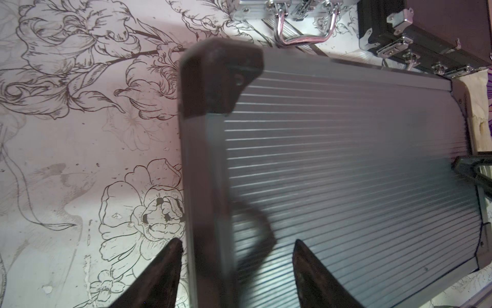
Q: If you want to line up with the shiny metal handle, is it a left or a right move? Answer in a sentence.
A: With respect to the fingers, the shiny metal handle is located on the right.
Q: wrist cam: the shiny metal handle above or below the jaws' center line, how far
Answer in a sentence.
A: To bring the jaws onto the shiny metal handle vertically in the wrist view, the gripper should travel 0.109 meters up.
